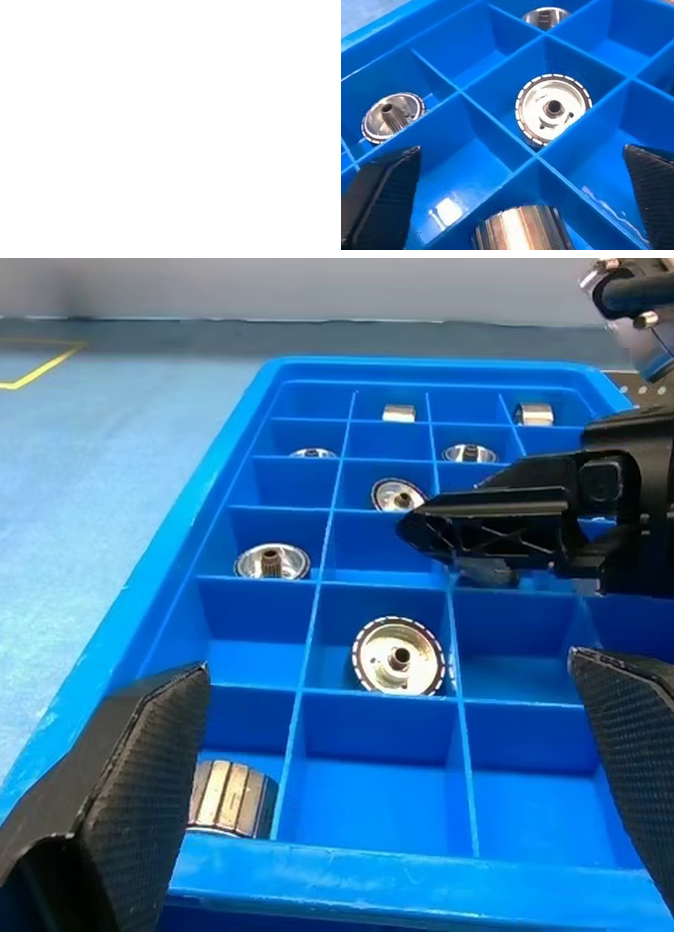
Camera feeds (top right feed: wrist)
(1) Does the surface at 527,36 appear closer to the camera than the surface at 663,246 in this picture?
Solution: no
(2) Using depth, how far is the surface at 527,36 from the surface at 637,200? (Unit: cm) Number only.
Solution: 11.8
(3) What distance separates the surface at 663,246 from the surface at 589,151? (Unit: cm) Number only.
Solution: 7.7
